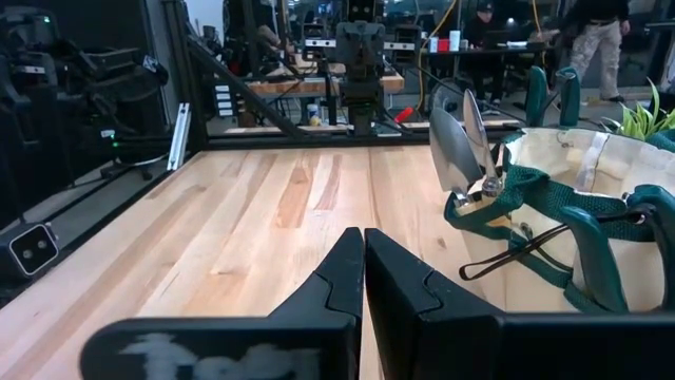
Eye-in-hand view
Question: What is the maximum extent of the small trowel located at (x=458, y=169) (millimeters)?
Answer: 72 mm

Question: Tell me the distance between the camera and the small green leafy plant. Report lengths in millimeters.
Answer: 294 mm

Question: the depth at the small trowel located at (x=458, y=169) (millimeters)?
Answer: 267 mm

